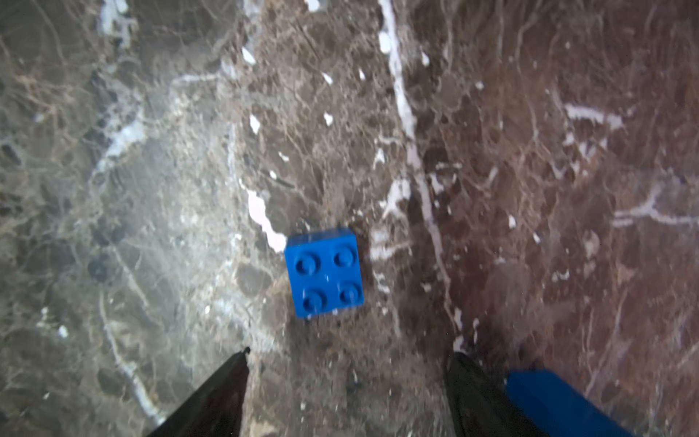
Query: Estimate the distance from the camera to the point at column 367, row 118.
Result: 11.8 cm
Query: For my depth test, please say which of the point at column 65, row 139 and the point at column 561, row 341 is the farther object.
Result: the point at column 561, row 341
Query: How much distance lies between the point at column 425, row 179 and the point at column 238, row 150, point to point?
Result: 9.3 cm
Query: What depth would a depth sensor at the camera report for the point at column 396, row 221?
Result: 13.0 cm
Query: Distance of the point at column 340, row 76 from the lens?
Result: 11.3 cm
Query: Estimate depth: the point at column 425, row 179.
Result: 12.8 cm
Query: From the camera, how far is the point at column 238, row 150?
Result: 11.2 cm
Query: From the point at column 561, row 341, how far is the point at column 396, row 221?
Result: 14.1 cm
